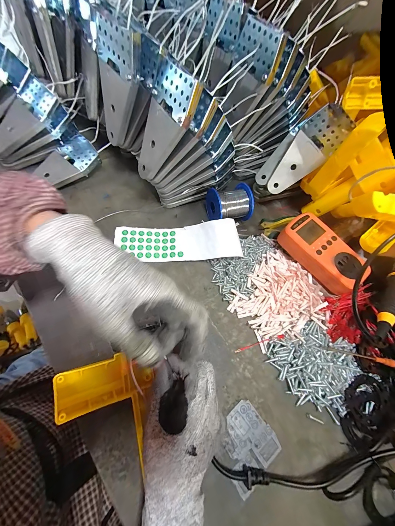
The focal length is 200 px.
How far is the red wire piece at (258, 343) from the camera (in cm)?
29.3
